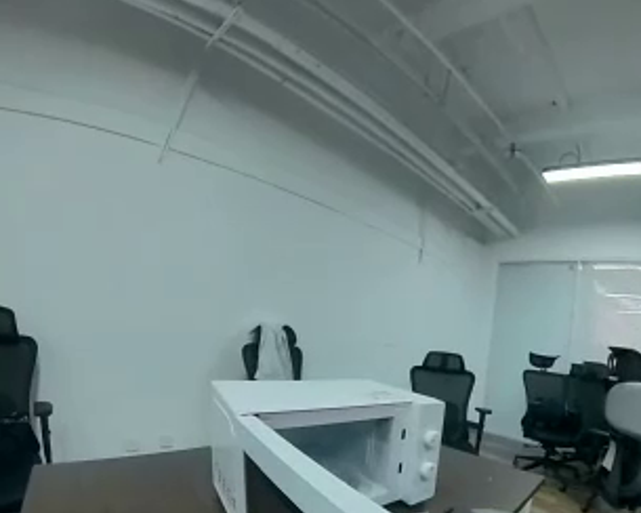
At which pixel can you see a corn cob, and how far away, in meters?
no corn cob in this image
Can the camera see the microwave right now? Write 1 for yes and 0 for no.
1
